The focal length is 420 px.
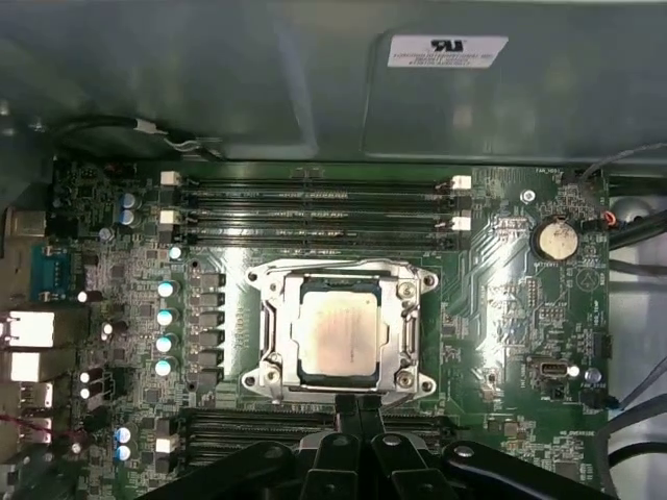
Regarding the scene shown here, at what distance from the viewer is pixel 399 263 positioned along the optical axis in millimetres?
218

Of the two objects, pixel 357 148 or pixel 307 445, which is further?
pixel 357 148

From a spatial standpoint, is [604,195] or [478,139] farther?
[604,195]

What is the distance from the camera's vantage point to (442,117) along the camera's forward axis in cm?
16.3

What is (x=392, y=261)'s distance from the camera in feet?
0.716

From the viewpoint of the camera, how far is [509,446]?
0.216m

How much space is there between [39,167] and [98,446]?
14.8 centimetres

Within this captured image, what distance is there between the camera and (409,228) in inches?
8.63

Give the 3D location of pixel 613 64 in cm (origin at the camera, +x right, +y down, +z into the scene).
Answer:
(8.0, -5.4, 11.6)

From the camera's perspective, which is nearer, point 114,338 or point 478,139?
point 478,139

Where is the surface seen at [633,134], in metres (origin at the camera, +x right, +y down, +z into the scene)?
(0.129, -0.051, 0.174)

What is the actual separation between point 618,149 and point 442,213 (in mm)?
87

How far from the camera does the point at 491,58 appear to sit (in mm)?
115

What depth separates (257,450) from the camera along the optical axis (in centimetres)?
10.6

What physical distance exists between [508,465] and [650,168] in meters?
0.202

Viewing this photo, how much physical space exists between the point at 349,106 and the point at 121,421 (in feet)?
0.658

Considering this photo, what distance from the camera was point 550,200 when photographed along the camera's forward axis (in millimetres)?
220

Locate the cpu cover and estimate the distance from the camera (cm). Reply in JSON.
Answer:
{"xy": [273, 314], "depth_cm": 21.7}
